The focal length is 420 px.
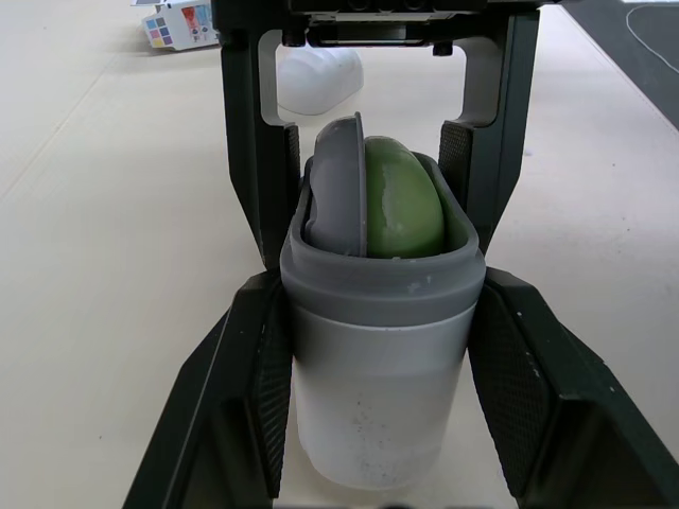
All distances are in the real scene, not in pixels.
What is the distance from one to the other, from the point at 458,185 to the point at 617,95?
0.28 m

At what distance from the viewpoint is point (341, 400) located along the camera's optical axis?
8.6cm

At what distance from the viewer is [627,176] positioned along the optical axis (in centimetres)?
23.1

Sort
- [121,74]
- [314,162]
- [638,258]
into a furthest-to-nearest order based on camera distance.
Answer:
[121,74] > [638,258] > [314,162]

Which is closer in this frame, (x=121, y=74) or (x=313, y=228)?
(x=313, y=228)

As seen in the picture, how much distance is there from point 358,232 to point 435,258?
0.01 m

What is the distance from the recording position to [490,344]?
0.259 feet

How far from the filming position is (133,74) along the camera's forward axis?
32.2 centimetres

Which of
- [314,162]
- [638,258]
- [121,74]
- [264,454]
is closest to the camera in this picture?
[264,454]

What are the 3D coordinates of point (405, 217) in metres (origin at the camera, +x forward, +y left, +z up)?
(0.081, -0.013, 0.007)

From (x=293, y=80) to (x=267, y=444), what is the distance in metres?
0.23

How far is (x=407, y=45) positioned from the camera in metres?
0.11

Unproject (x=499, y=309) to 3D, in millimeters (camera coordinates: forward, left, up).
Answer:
(75, -28, -10)

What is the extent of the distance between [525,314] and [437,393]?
28mm

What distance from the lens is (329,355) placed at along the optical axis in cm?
8.0

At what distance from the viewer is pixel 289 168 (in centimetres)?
9.9

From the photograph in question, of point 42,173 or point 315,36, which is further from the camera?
point 42,173

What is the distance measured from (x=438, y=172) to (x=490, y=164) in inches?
0.46

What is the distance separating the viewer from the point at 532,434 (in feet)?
0.21

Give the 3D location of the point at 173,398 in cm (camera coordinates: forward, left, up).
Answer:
(6.1, 2.5, -2.1)

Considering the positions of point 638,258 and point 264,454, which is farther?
point 638,258

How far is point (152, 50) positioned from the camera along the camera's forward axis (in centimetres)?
34.9

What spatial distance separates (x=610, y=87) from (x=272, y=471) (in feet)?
1.17
